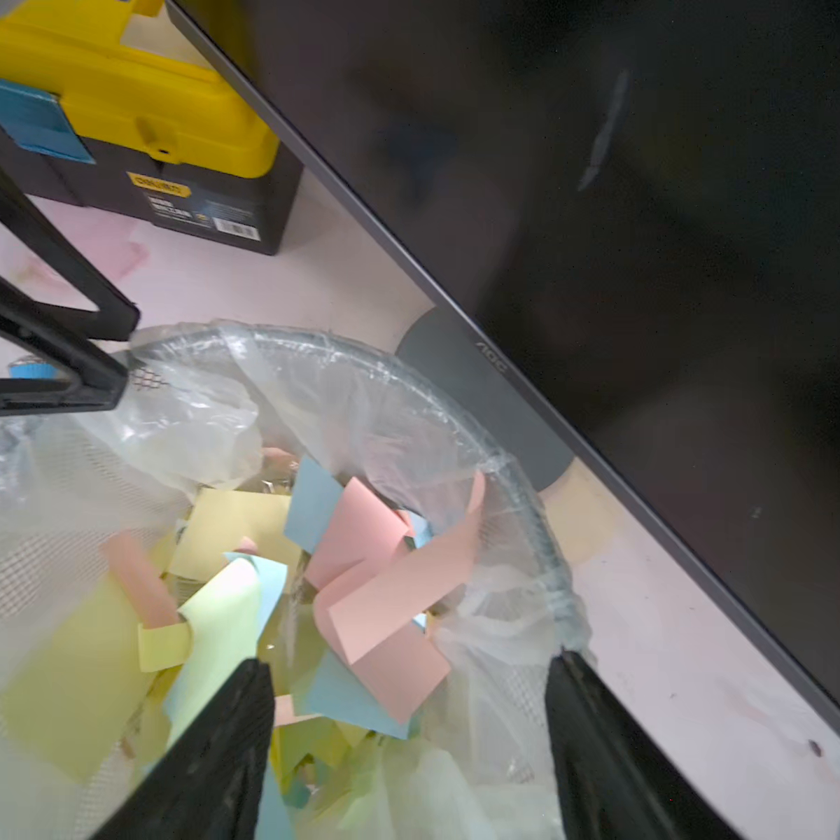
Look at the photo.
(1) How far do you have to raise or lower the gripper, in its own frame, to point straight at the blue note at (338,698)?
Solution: Down by 0.130 m.
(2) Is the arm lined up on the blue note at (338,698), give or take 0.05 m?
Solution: No.
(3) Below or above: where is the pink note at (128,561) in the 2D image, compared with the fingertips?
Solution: Above.
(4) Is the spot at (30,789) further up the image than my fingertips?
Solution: No.
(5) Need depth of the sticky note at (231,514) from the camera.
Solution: 0.285 m.
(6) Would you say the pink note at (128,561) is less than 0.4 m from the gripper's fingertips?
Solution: Yes.
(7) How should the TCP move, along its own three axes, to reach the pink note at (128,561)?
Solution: Left by 0.149 m, then down by 0.091 m, then forward by 0.127 m.
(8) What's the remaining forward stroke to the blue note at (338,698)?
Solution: 0.083 m.
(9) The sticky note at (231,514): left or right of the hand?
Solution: Left.
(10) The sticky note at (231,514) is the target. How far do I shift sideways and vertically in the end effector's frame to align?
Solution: Left by 0.107 m, then down by 0.092 m.
